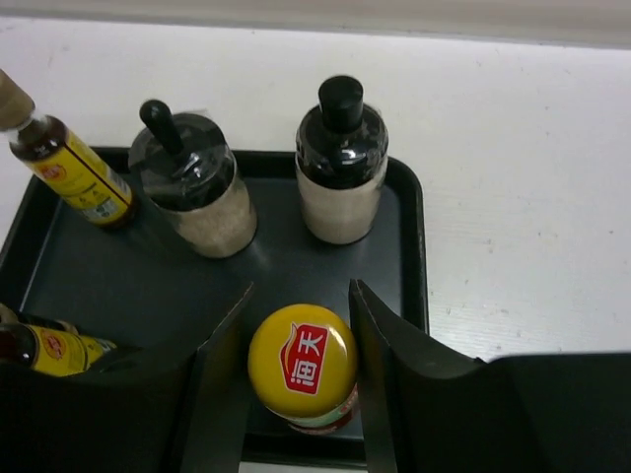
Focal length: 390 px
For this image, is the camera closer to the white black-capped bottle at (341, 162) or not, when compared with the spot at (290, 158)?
Yes
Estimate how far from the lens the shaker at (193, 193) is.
~237 mm
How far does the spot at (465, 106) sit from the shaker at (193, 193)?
~289 mm
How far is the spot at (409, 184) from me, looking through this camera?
~330 mm
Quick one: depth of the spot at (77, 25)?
~451 mm
